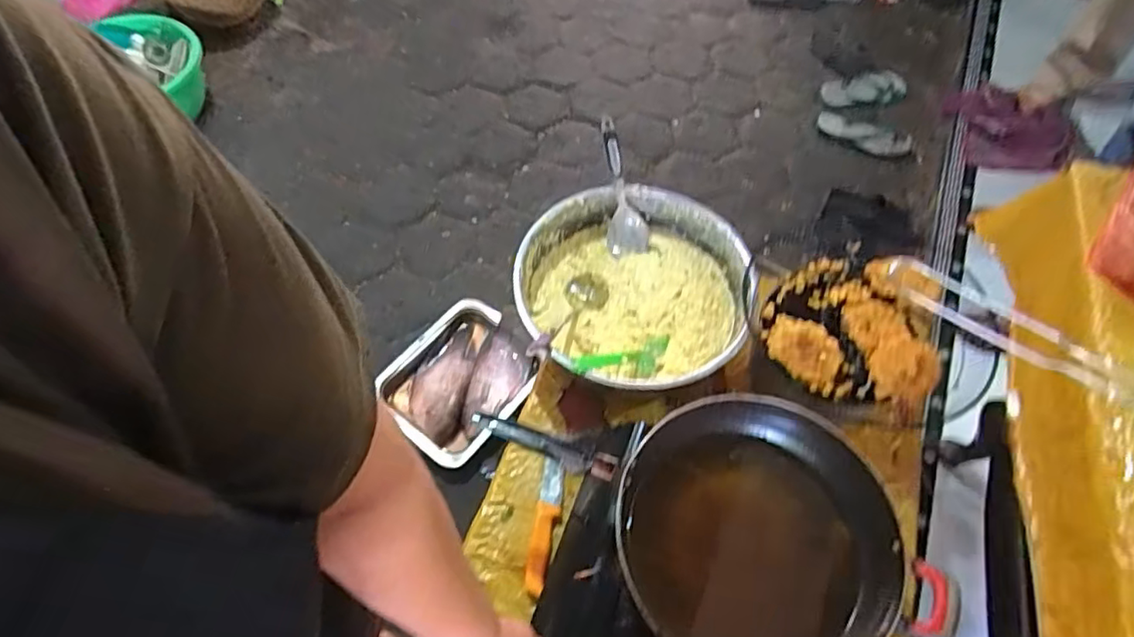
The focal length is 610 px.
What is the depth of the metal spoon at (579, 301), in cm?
96.7
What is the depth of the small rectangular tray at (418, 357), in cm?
135.0
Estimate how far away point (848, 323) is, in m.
0.869
